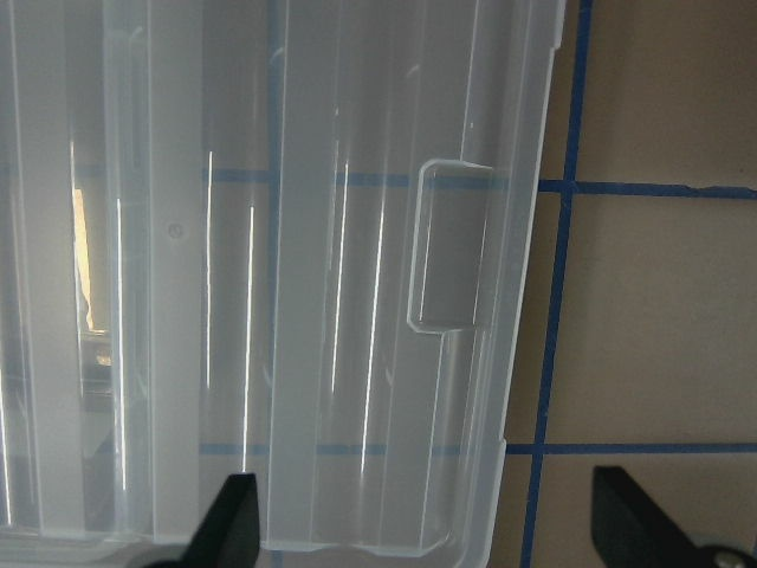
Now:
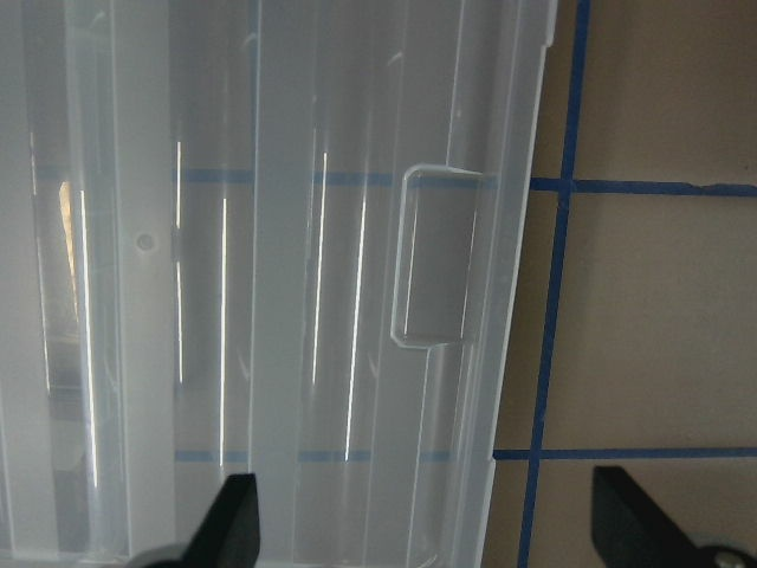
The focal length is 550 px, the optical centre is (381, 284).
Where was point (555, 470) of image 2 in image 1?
[557, 464]
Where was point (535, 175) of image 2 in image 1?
[541, 174]
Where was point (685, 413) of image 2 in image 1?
[684, 407]
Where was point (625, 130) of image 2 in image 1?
[626, 136]
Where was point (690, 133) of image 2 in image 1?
[687, 139]
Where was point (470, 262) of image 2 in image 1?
[480, 257]
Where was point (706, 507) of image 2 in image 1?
[705, 499]
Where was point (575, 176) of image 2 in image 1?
[577, 178]
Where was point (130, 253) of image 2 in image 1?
[161, 244]
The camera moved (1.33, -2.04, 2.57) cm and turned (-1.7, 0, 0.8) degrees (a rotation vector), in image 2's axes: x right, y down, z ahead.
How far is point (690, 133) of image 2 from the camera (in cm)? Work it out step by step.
Same point in image 1: (687, 139)
Lens distortion: small
Corrected for the turn = (687, 139) rotated by (1.7, 0, -0.8) degrees = (687, 117)
Parallax in y = 117 − 133 = -16 px
Pixels from centre = 117 − 284 = -167 px
Depth = (focal length × move down − pixels from centre × move ahead) / parallax = (550 × (-2.04) − (-167) × 2.57) / (-16) = (-1122 − (-429.19)) / (-16) = -692.81 / (-16) = 43.3 cm
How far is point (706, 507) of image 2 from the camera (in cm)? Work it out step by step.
Same point in image 1: (705, 499)
Lens distortion: small
Corrected for the turn = (705, 499) rotated by (1.7, 0, -0.8) degrees = (704, 476)
Parallax in y = 476 − 507 = -31 px
Pixels from centre = 476 − 284 = 192 px
Depth = (focal length × move down − pixels from centre × move ahead) / parallax = (550 × (-2.04) − 192 × 2.57) / (-31) = (-1122 − 493.44) / (-31) = -1615.44 / (-31) = 52.1 cm
